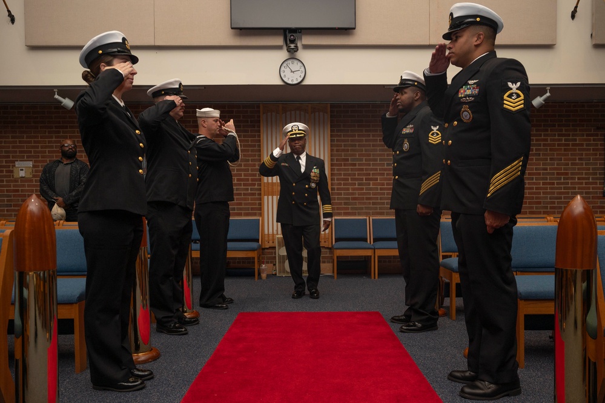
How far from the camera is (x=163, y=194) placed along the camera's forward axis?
364 centimetres

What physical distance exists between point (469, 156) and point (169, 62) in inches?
184

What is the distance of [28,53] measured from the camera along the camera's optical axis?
19.9ft

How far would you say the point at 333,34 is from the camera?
614 centimetres

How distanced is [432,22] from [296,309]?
154 inches

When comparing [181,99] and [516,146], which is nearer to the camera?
[516,146]

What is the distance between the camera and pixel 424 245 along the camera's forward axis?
3.72 meters

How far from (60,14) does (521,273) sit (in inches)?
229

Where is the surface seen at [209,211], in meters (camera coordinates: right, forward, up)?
(-0.84, 4.55, -0.09)

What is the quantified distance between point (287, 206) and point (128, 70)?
9.51 feet

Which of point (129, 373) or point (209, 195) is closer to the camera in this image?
point (129, 373)

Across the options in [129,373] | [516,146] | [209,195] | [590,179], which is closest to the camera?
[516,146]

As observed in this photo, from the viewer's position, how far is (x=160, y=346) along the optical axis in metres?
3.40

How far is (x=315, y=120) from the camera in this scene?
7324 mm

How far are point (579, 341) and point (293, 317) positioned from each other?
282 centimetres

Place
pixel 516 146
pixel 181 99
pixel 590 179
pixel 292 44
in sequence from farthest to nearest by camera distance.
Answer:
pixel 590 179
pixel 292 44
pixel 181 99
pixel 516 146

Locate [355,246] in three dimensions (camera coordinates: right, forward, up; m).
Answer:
(0.70, 6.66, -0.59)

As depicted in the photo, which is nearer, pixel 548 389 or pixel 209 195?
pixel 548 389

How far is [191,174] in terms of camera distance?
3.91 meters

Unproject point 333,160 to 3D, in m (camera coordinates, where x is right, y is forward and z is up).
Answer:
(0.46, 7.38, 0.60)

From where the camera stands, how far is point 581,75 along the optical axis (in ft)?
20.1

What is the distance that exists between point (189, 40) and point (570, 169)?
5.64m

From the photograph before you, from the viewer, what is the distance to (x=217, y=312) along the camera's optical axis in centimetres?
451
